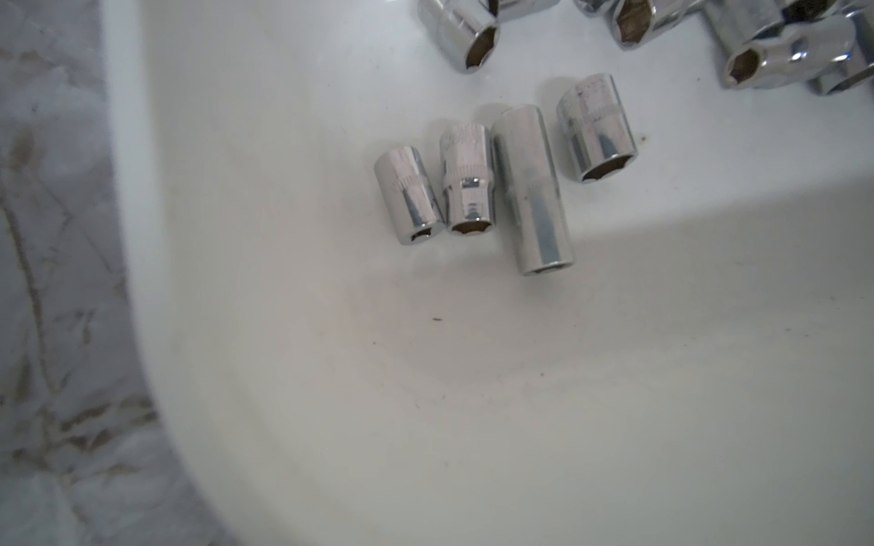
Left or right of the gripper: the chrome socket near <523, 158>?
Right.
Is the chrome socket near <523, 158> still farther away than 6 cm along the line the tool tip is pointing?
No.
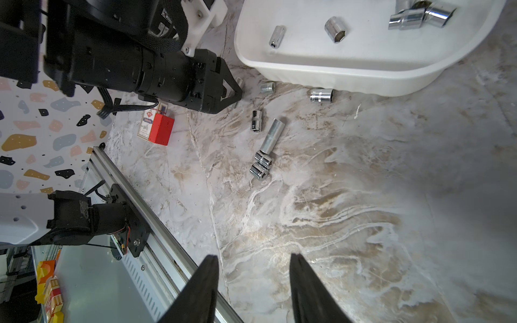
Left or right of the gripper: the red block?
Left.
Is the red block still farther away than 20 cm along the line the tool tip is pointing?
Yes.
